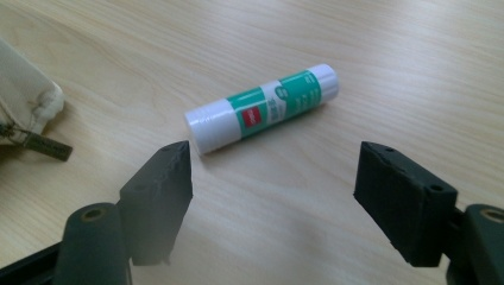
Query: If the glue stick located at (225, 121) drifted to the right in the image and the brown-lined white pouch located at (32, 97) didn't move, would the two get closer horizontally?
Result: no
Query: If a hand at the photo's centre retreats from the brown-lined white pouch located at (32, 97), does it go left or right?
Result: right
